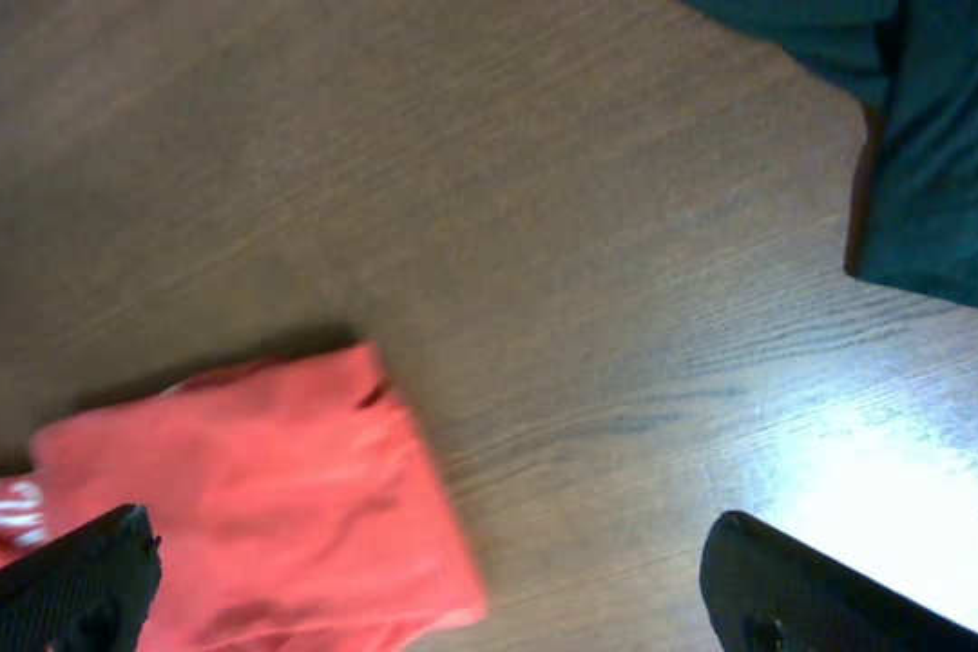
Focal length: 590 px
jaw tip to the shirt at column 256, row 508 distance	286 mm
jaw tip to the dark green cloth at column 924, row 145 distance	288 mm
